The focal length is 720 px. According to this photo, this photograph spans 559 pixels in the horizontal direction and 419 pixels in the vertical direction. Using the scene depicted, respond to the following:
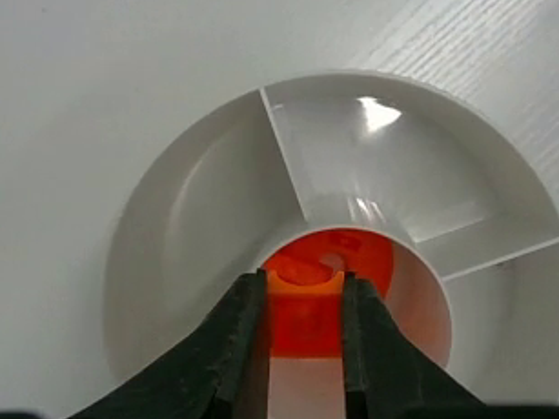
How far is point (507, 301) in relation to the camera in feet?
0.955

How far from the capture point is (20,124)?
1.033 ft

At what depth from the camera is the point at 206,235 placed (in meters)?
0.314

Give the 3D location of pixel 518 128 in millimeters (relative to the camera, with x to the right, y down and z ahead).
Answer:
(103, -35, 300)

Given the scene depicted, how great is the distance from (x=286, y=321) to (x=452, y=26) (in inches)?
7.70

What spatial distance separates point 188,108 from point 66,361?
0.124 meters

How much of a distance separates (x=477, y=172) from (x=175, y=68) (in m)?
0.137

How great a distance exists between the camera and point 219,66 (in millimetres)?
306

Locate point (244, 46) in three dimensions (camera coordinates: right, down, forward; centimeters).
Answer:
(-1.4, -6.9, 30.5)

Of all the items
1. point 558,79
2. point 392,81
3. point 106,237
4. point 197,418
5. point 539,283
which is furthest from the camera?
point 106,237

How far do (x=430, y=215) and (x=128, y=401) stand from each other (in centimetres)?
23.5

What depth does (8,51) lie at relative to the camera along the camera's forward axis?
1.024 ft

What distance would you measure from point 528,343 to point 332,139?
117 millimetres

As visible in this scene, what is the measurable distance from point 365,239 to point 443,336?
36 millimetres

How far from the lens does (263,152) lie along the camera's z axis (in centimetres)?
30.8

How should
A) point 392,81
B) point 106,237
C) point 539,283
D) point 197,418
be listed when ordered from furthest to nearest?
point 106,237 > point 539,283 > point 392,81 > point 197,418

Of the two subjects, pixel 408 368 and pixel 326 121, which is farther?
pixel 326 121

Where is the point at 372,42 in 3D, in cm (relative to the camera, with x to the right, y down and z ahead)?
(4.0, -7.1, 30.1)

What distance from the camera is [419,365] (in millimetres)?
93

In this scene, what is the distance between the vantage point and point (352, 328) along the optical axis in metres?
0.109

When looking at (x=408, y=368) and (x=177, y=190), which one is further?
(x=177, y=190)

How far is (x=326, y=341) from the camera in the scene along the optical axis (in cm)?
14.2

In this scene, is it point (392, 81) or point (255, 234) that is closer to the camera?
point (392, 81)
